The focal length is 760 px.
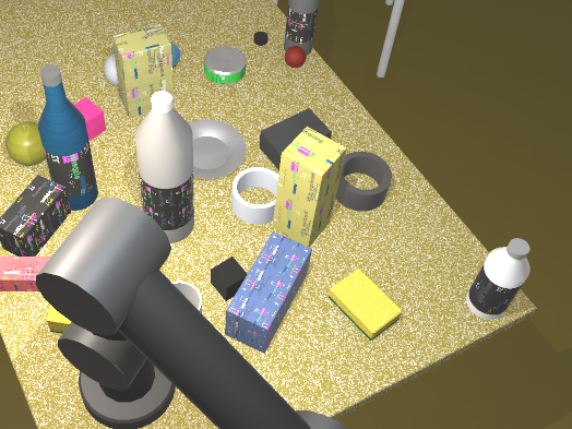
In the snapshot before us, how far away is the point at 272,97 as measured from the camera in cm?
153.9

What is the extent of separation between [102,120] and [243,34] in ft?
1.30

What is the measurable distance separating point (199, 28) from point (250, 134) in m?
0.32

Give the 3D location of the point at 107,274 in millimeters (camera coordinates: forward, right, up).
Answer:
(822, -194, -65)

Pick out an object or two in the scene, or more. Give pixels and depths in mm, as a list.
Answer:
- bottle (166, 167): 1147 mm
- block (227, 277): 1234 mm
- ball (295, 57): 1560 mm

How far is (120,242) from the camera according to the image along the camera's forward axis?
0.84 meters

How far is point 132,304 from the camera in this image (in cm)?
85.6

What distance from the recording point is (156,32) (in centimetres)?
138.9

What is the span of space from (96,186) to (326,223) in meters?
0.41

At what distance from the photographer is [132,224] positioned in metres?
0.86

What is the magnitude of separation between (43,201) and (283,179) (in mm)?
403

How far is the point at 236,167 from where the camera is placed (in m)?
1.40

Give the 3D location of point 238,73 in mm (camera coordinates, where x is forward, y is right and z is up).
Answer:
(1535, -96, 284)

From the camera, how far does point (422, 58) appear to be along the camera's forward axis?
2.64 m

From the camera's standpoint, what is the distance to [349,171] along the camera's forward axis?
1433mm
